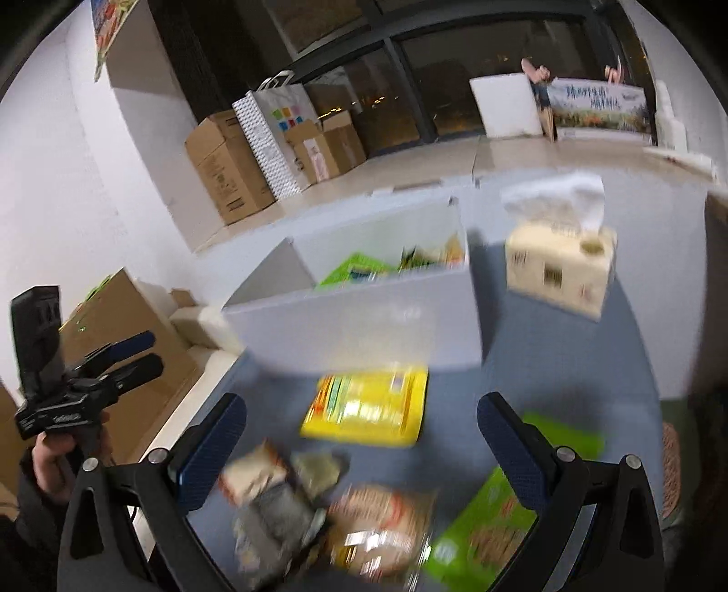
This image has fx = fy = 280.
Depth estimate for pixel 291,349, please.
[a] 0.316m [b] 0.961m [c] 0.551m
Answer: [a] 0.316m
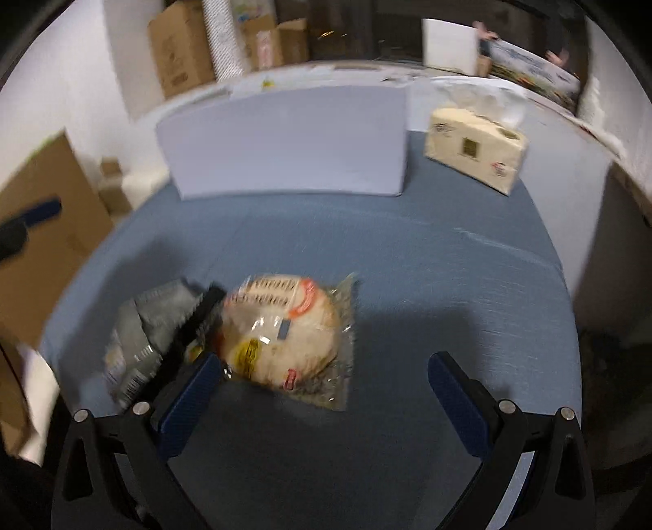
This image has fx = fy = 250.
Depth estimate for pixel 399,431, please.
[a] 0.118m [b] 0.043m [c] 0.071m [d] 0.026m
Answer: [a] 0.118m
